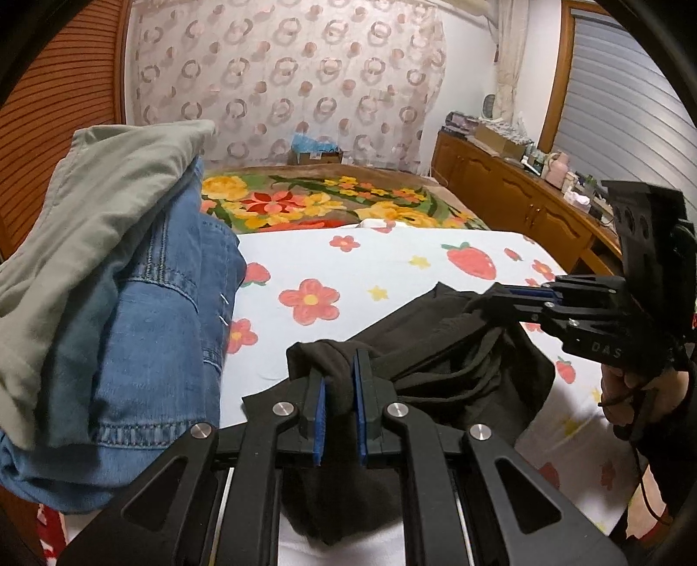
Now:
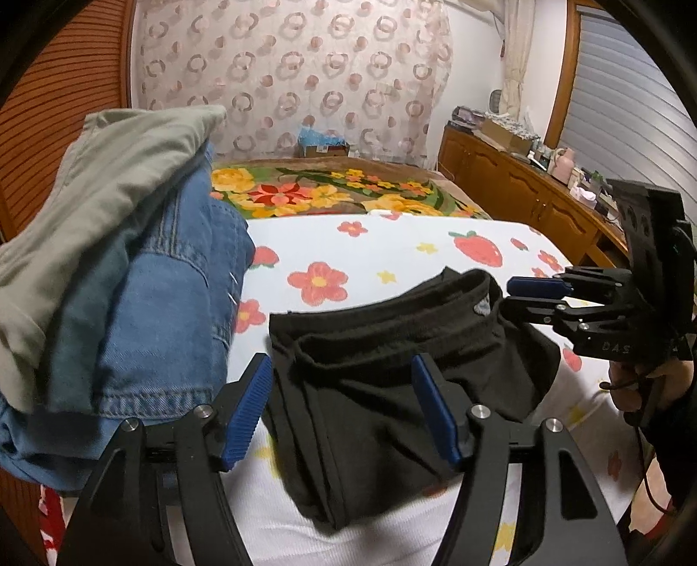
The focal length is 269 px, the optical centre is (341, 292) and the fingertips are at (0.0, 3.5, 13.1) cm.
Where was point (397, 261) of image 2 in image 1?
[390, 276]
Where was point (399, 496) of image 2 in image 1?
[392, 514]
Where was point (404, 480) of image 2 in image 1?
[395, 499]
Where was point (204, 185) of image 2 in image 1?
[193, 204]
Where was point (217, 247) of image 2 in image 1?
[207, 267]
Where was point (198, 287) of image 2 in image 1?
[188, 314]
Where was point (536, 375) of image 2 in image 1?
[528, 391]
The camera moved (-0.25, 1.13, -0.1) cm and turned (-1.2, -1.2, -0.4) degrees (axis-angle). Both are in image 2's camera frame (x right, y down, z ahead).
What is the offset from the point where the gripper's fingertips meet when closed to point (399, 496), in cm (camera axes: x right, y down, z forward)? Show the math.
Match in image 1: (392, 514)
Lens distortion: too large to triangulate
Estimated depth ≈ 11.1 cm
Right of the camera ≈ 3.1 cm
Down from the camera ≈ 11.0 cm
Offset = (right, down, depth) − fingertips = (3.1, 11.0, 11.1) − (0.0, 3.5, 13.1) = (3.1, 7.5, -2.0) cm
Would the fingertips close on that exact spot? no
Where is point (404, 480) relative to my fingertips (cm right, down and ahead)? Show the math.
Match in image 1: (395, 499)
Lens distortion: too large to triangulate
Estimated depth ≈ 11.6 cm
Right of the camera ≈ 3.4 cm
Down from the camera ≈ 10.2 cm
Offset = (right, down, depth) − fingertips = (3.4, 10.2, 11.6) − (0.0, 3.5, 13.1) = (3.4, 6.7, -1.5) cm
Would the fingertips close on that exact spot? no
